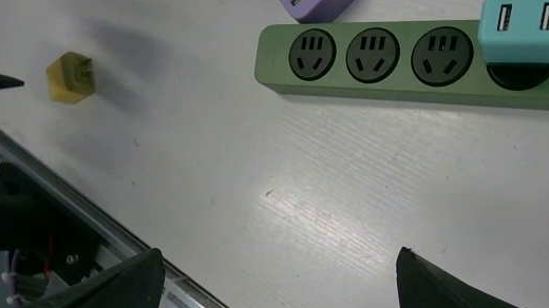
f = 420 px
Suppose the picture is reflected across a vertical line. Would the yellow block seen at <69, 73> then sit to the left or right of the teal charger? right
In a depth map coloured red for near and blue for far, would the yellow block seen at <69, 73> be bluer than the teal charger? yes
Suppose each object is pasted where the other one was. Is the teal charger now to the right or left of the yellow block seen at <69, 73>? left
